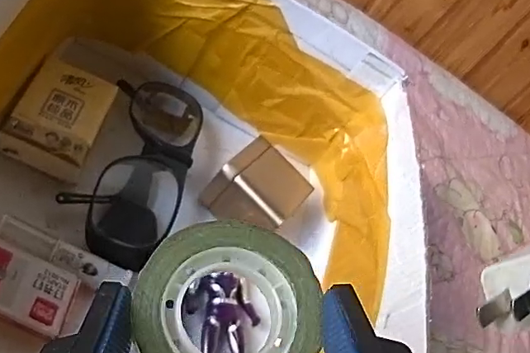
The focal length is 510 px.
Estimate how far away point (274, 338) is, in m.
0.12
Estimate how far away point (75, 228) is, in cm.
29.0
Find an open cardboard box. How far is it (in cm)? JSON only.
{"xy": [400, 155], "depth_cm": 28.9}
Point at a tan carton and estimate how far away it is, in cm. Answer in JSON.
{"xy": [58, 114], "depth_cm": 29.5}
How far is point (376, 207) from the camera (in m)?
0.29
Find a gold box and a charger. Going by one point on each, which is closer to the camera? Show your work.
Gold box: pixel (256, 184), depth ≈ 31.1 cm
Charger: pixel (512, 287), depth ≈ 11.7 cm
Compare the depths: 11.7 < 31.1
Closer to the camera: charger
